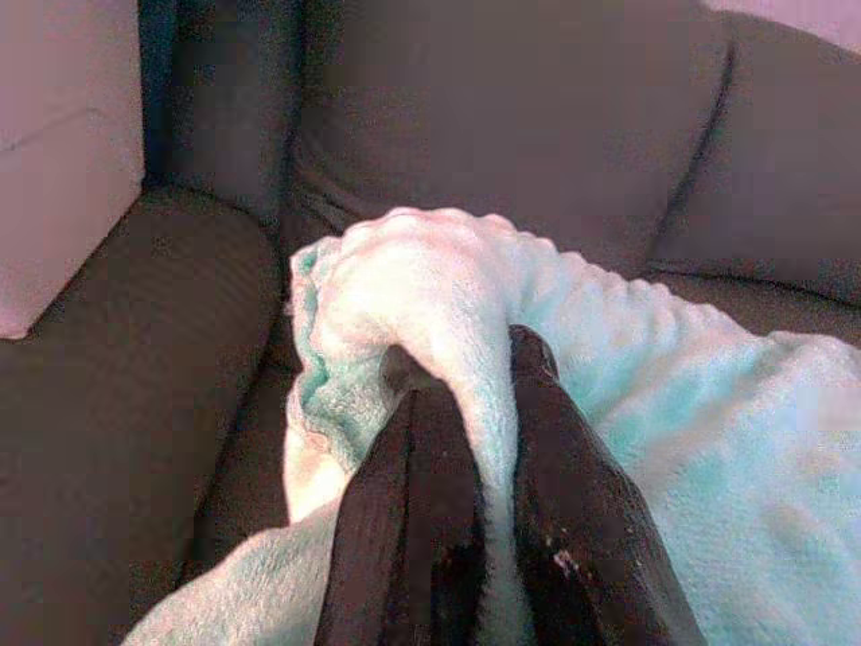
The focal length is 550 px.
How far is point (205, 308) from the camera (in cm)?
48.4
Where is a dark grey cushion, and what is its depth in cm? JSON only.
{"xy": [124, 386], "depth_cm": 37.4}
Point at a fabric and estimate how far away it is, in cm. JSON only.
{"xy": [554, 115], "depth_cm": 59.7}
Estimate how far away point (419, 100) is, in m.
0.572
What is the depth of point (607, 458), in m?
0.068
